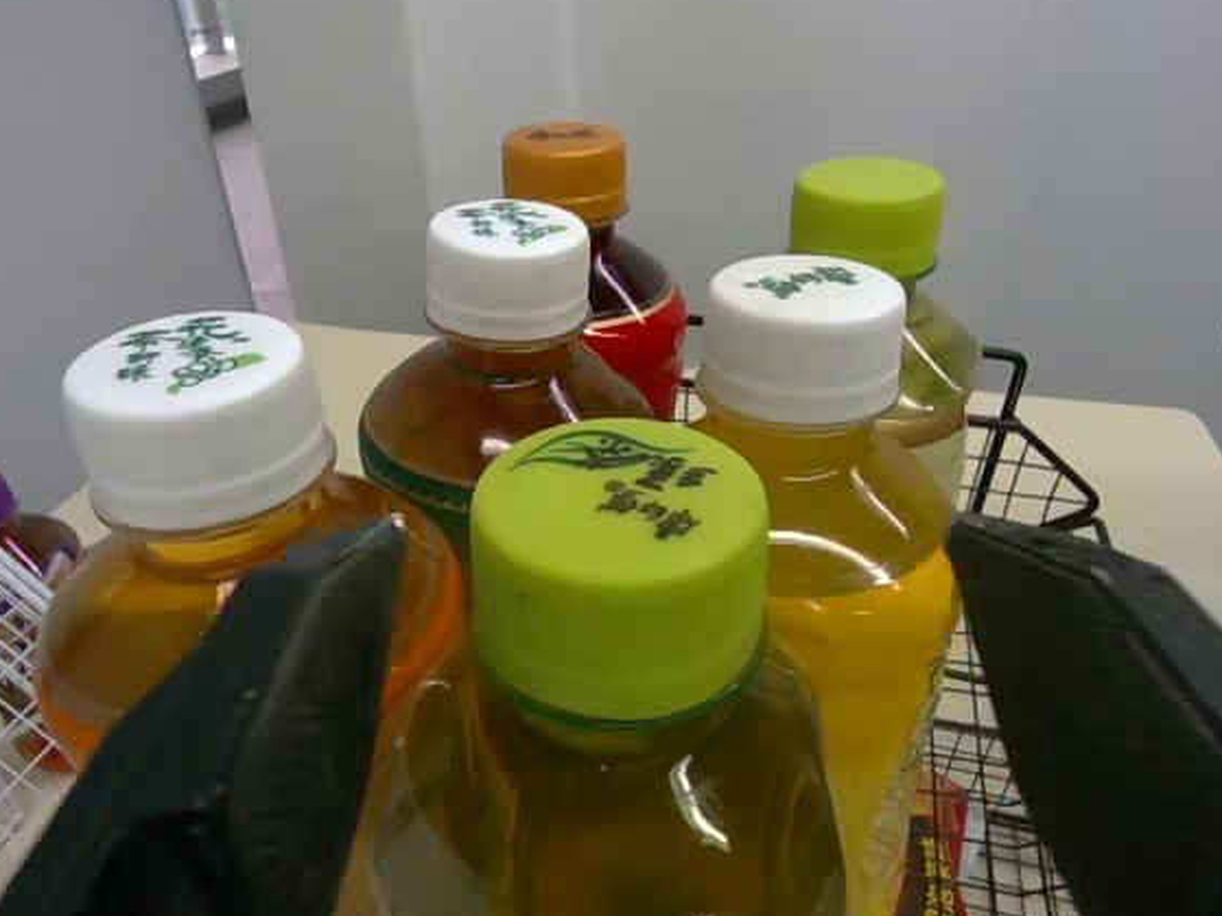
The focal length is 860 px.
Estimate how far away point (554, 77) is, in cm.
87.8
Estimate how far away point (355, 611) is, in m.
0.081
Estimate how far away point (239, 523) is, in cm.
12.1
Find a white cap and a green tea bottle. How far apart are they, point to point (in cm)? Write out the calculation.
White cap: at (195, 412), depth ≈ 11.1 cm
Green tea bottle: at (608, 801), depth ≈ 9.5 cm
Offset in the image plane ≈ 7.0 cm
Depth offset = 11.1 - 9.5 = 1.6 cm
Straight-line distance = √(offset in the image plane² + depth offset²) = √(7.0² + 1.6²) = 7.2 cm
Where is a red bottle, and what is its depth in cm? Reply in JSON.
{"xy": [565, 162], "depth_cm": 19.4}
